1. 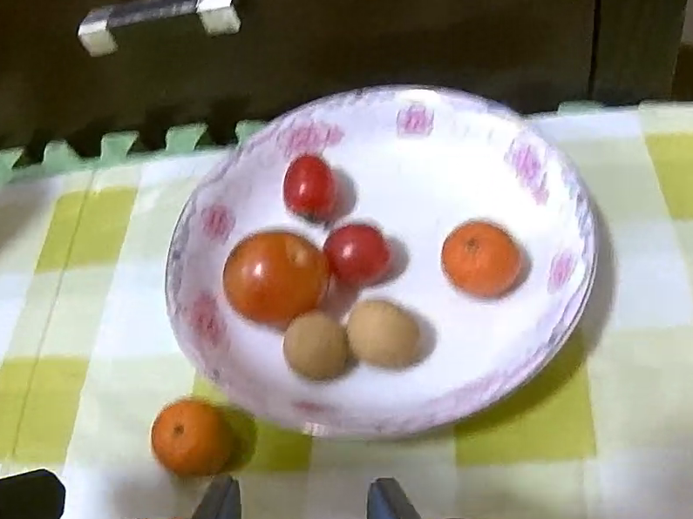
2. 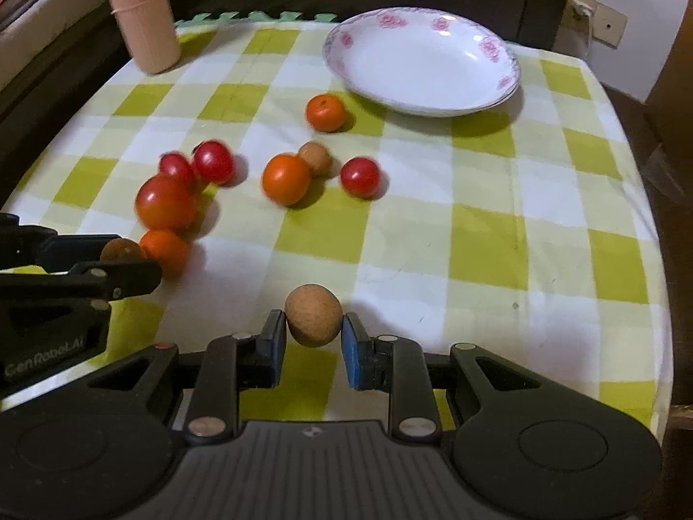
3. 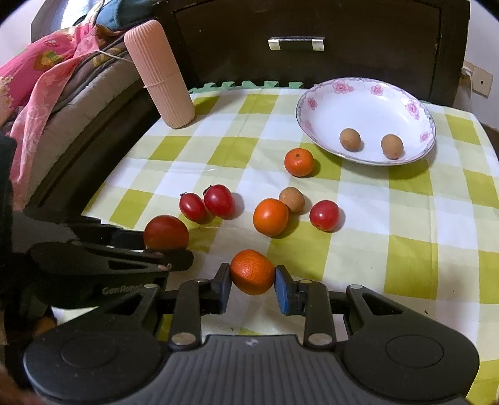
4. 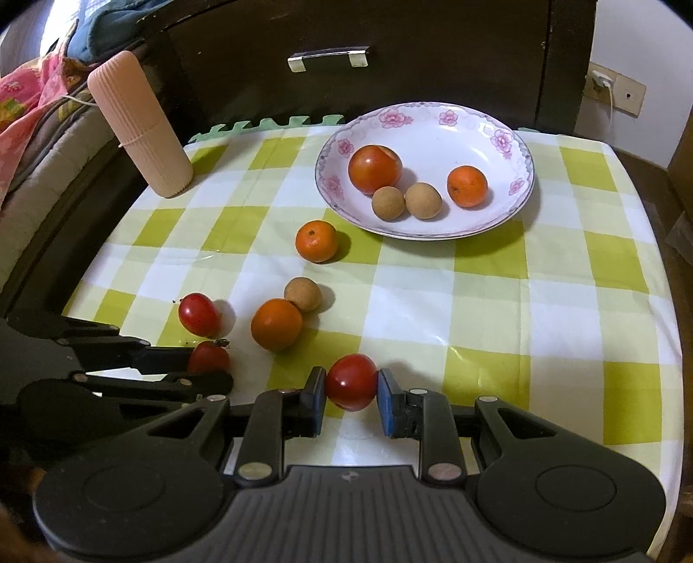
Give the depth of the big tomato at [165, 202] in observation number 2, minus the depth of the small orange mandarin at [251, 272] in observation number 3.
8.3 centimeters.
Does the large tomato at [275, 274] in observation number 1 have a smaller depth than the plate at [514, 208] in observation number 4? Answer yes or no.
No.
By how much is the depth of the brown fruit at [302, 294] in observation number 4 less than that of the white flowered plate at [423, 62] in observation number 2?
10.0 centimeters.
